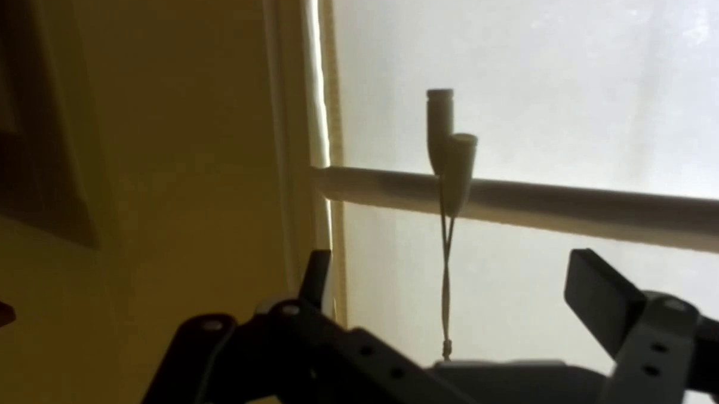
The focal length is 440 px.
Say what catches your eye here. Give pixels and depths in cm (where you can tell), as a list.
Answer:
- wall (182, 170): 25.0 cm
- thin cord (446, 289)

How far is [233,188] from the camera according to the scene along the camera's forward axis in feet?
0.766

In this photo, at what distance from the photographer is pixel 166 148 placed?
25.1 cm

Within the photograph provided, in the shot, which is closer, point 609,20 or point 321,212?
point 609,20

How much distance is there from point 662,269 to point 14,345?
709mm

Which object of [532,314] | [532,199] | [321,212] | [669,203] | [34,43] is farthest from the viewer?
[34,43]

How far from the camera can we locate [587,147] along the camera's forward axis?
158 mm

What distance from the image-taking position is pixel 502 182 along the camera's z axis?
6.48 inches

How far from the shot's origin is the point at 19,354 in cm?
57.4

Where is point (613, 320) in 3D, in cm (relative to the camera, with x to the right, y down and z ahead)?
(7.6, 3.6, 12.9)

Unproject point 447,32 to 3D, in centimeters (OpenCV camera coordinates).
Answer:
(3.5, -6.7, 17.4)

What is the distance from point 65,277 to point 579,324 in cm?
43.7

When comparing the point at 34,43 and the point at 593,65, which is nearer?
the point at 593,65

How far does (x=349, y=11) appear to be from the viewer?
0.635 ft

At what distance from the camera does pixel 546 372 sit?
0.299 ft

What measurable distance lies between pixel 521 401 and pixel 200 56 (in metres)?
0.207

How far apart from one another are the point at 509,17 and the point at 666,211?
0.282ft

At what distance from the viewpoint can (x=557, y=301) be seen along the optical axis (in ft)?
0.589
